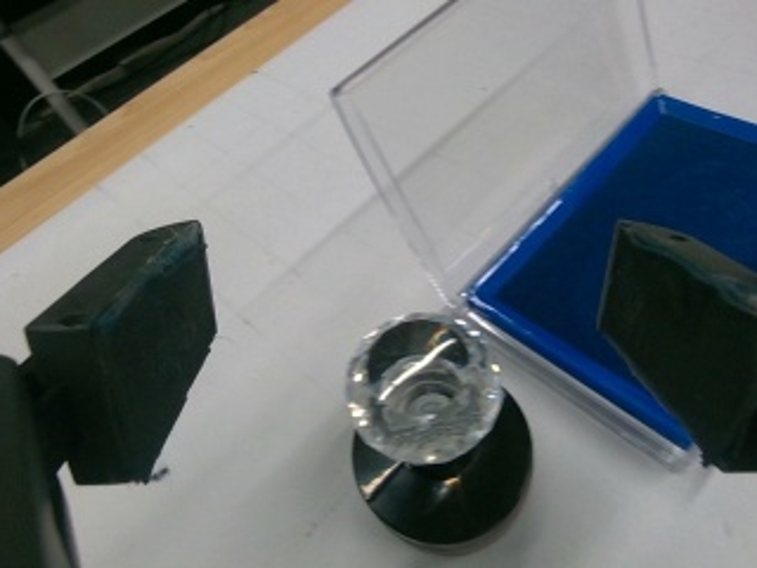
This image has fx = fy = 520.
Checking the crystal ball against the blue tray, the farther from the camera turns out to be the blue tray.
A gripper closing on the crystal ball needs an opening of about 0.033 metres.
